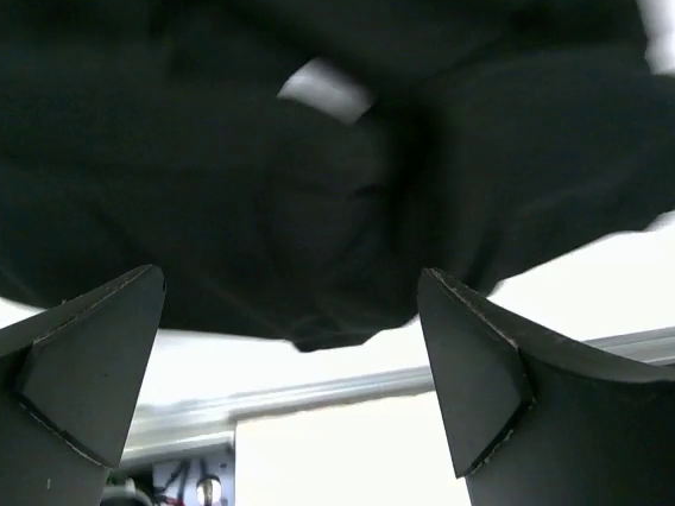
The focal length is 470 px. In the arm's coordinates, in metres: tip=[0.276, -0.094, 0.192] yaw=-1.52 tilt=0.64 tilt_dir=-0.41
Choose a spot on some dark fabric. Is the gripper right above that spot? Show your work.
Dark fabric: pixel (119, 132)
Where the gripper would land: (232, 197)
Error right in the picture ≈ -0.051 m
Error up in the picture ≈ 0.037 m
Picture right, in the arm's axes = (cos(yaw), sin(yaw)) = (cos(-1.52), sin(-1.52)) = (0.051, -0.999)
Picture up, in the arm's axes = (-sin(yaw), cos(yaw)) = (0.999, 0.051)
Move = error right · picture right + error up · picture up = -0.051 · (0.051, -0.999) + 0.037 · (0.999, 0.051) = (0.034, 0.053) m
Target = tip + move = (0.276, -0.094) + (0.034, 0.053) = (0.310, -0.041) m
Length of the move = √(0.034² + 0.053²) = 0.063 m
Lined up (within 0.02 m)? 0.063 ≥ 0.02, so no
